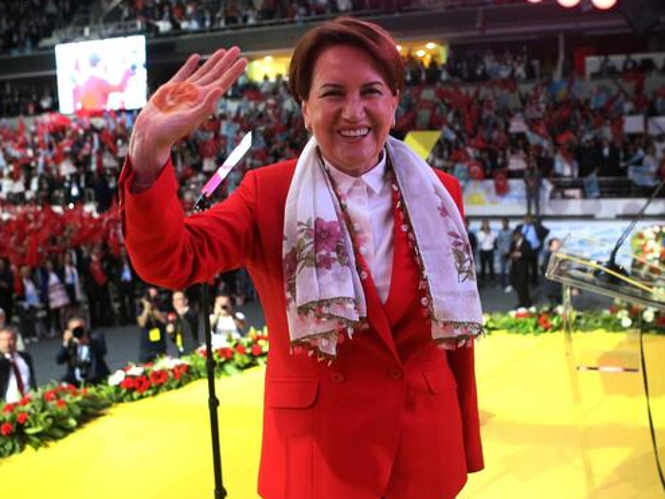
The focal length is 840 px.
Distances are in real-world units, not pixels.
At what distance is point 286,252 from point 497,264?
1294cm

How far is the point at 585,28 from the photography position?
61.7 feet

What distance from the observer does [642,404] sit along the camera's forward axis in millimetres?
5211

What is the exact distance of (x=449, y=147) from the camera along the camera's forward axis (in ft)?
55.4

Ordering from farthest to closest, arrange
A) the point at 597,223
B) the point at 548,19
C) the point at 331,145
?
1. the point at 548,19
2. the point at 597,223
3. the point at 331,145

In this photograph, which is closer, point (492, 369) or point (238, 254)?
point (238, 254)

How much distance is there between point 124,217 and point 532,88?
17.5 metres

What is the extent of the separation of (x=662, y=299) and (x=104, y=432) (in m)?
3.64

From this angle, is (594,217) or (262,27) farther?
(262,27)

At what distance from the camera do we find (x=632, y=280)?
321 centimetres

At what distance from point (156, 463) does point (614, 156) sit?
40.8 ft

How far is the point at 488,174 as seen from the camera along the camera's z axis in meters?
16.0

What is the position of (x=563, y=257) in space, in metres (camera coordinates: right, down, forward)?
(0.93, 0.03, 3.33)

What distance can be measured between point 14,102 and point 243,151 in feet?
84.9

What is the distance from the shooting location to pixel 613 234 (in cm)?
1311

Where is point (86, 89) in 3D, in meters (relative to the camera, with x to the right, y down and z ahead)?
(-5.75, -3.76, 20.22)

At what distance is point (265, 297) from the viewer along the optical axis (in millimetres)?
1801

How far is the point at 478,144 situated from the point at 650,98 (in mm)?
3638

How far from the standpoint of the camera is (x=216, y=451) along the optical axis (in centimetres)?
236

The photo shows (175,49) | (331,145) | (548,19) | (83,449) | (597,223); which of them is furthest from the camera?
(175,49)

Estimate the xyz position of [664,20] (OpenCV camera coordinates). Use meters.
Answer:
(7.48, -5.16, 18.47)

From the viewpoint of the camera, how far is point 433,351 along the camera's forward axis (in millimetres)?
1768

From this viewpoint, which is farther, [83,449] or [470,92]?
[470,92]
